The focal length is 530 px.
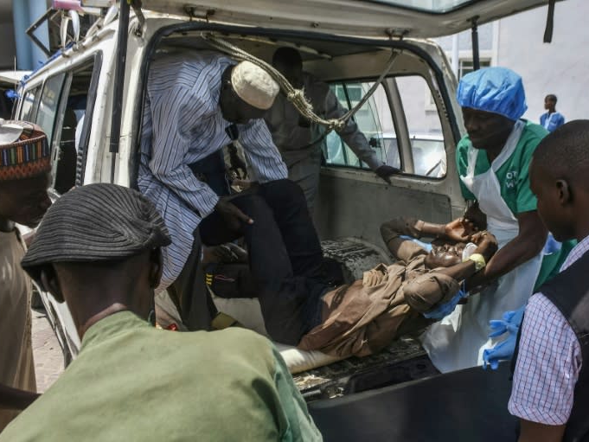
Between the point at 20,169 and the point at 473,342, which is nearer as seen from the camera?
the point at 20,169

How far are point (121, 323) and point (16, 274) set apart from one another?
3.42 ft

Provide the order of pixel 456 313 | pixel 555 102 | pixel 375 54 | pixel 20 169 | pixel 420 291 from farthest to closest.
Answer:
pixel 555 102 → pixel 375 54 → pixel 456 313 → pixel 420 291 → pixel 20 169

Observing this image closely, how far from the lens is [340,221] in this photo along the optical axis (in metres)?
4.55

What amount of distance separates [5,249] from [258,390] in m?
1.24

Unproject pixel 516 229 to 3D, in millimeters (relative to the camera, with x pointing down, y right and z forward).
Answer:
(40, 1034, 2481)

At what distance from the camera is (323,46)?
3999 mm

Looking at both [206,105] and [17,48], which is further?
[17,48]

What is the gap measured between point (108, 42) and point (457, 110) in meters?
1.96

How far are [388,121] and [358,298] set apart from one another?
313cm

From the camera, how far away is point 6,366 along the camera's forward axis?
177 centimetres

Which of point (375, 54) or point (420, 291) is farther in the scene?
point (375, 54)

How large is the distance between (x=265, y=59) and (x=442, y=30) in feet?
5.33

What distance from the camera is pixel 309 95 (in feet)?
14.6

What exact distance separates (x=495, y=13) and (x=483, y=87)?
72 centimetres

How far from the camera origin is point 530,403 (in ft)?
4.01

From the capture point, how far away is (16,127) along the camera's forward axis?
6.03 feet

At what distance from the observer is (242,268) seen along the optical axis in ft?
9.60

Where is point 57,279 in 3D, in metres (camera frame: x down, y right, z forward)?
(0.12, -0.46, 1.04)

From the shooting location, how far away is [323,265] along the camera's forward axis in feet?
10.2

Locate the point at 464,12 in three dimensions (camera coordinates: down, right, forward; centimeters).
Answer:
(-107, 88, 274)

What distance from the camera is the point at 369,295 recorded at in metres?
2.44

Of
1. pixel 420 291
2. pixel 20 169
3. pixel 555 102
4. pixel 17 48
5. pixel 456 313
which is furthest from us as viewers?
pixel 17 48
